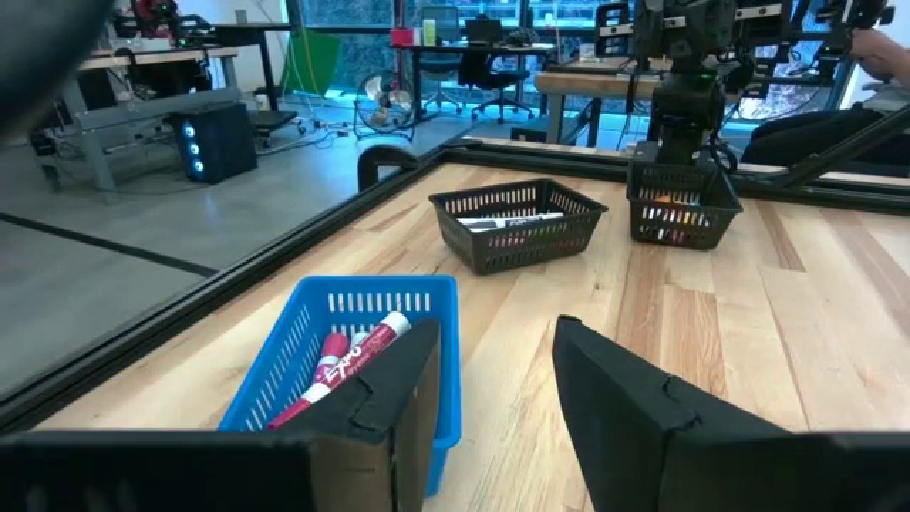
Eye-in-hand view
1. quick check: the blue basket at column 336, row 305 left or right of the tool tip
left
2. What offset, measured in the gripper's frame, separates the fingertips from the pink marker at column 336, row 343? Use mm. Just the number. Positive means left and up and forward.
97, -110, 188
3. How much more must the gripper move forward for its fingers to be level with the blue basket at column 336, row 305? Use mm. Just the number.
205
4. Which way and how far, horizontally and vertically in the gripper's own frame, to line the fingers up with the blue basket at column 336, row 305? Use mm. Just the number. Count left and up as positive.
99, -88
